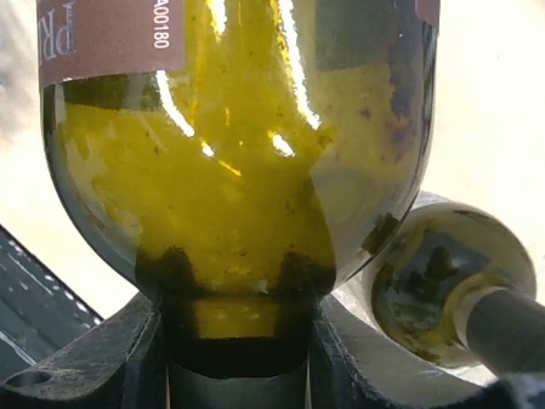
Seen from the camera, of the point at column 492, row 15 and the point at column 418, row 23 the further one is the point at column 492, row 15.
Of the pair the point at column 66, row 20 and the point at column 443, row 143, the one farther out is the point at column 443, row 143.
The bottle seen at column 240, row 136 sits 8.5 cm from the camera.
